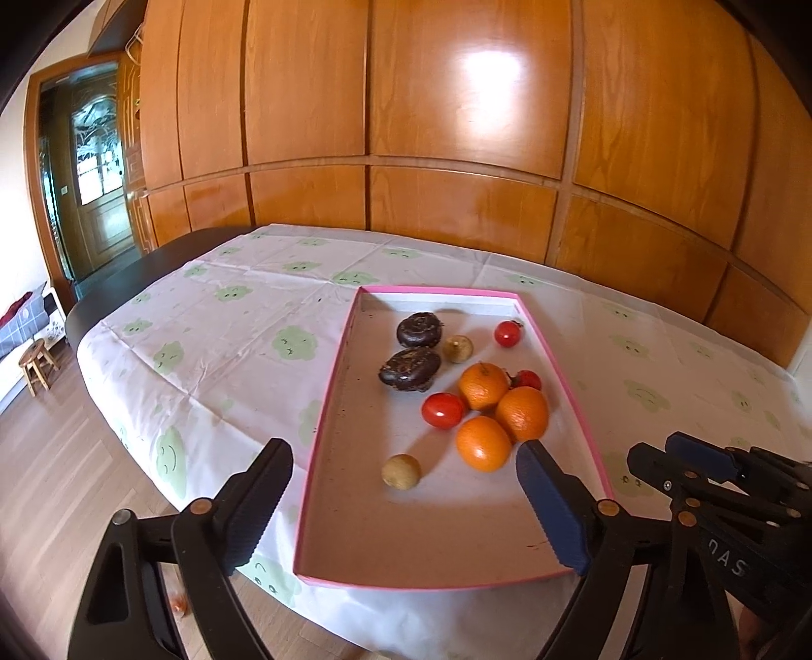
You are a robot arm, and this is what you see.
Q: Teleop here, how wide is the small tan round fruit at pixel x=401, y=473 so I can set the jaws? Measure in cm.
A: 2.5
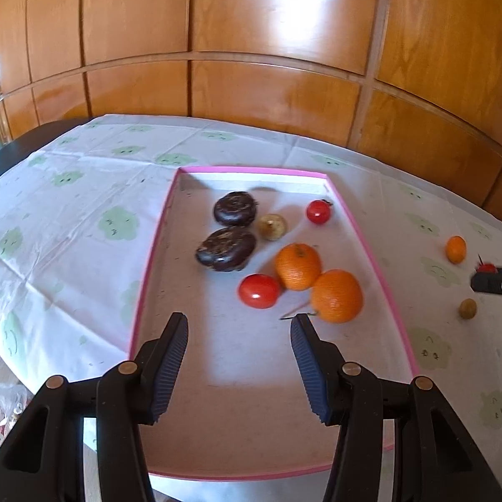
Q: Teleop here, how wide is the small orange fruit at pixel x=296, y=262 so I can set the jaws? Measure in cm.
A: 3.6
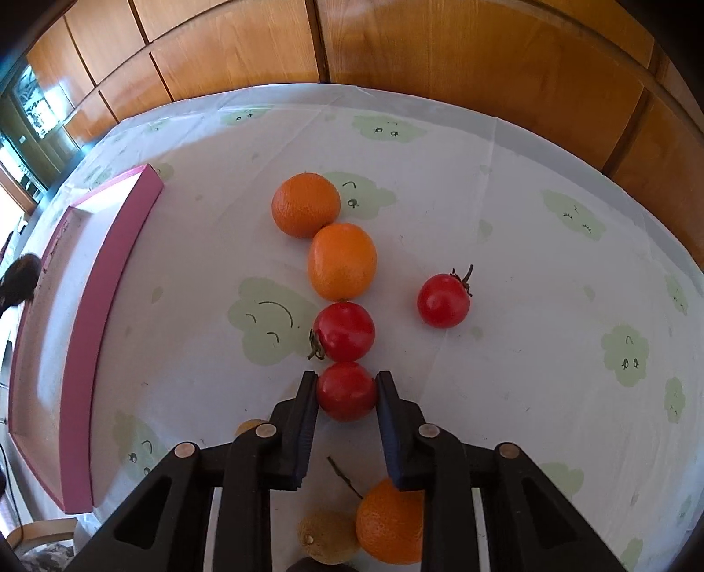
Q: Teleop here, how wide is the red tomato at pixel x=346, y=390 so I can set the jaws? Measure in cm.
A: 2.5
